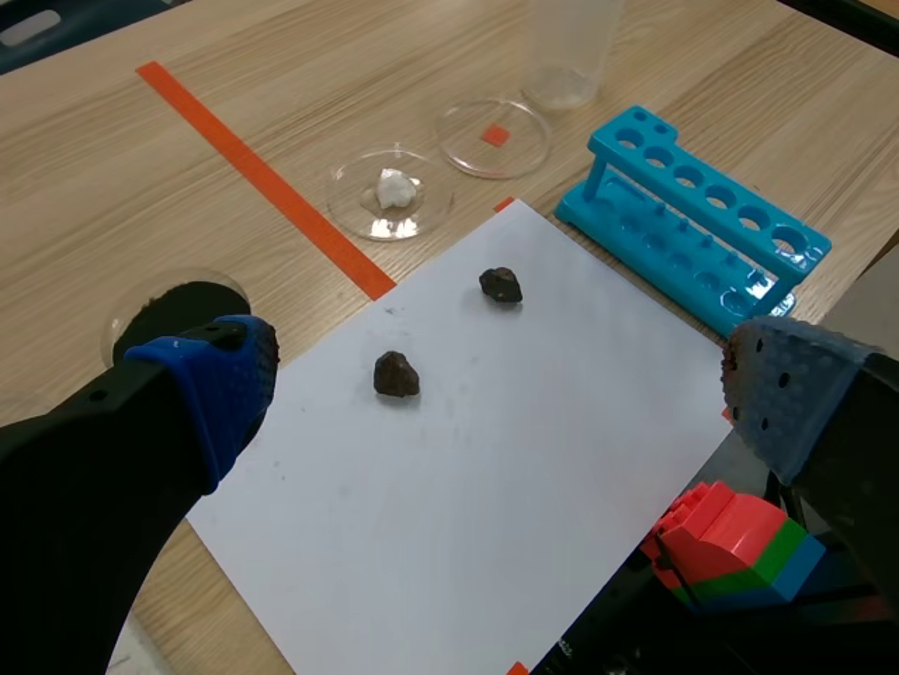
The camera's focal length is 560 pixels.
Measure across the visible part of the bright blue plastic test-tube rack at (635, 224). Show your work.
Physical size ≈ 7.5 cm
Edge pixels: (650, 280), (724, 176)
Size in pixels = √((724 − 650)² + (280 − 176)²) = 128 px
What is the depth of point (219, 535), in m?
0.278
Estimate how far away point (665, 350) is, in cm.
34.6
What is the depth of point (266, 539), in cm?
27.9
